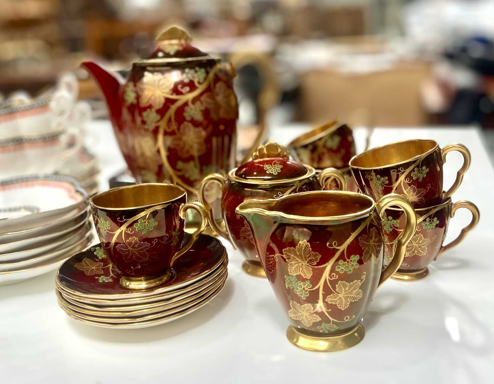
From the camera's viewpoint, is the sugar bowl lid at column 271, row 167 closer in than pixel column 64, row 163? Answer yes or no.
Yes.
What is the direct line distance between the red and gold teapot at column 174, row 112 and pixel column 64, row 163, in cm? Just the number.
23.8
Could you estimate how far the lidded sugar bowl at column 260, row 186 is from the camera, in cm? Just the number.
66.1
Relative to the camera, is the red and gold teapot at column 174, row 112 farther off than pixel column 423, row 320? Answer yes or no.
Yes.
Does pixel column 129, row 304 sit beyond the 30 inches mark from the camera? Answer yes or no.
No.
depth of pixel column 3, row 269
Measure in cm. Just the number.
67.7
